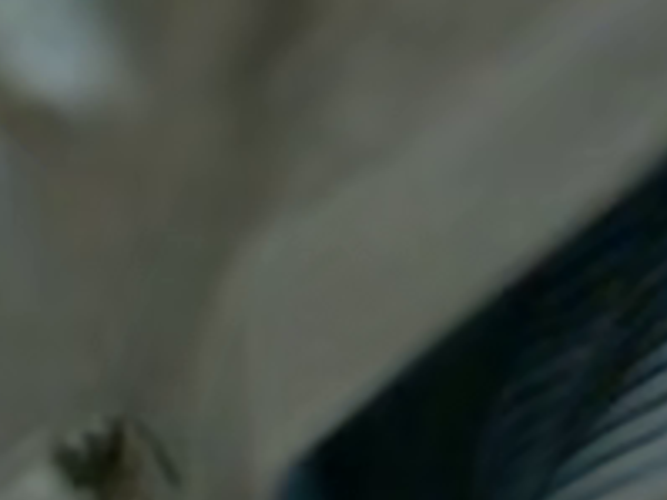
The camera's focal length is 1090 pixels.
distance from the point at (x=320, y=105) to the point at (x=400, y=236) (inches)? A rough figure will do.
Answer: 1 inch.
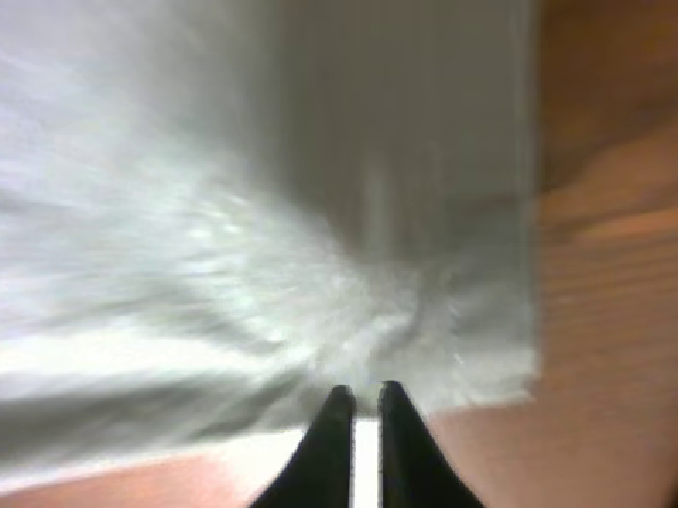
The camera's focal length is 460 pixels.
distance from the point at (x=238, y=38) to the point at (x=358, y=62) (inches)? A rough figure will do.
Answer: 1 inch.
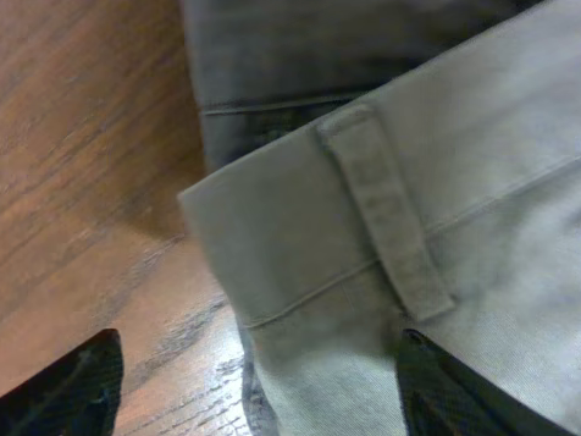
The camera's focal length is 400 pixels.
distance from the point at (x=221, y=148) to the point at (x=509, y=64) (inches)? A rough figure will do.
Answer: 3 inches.
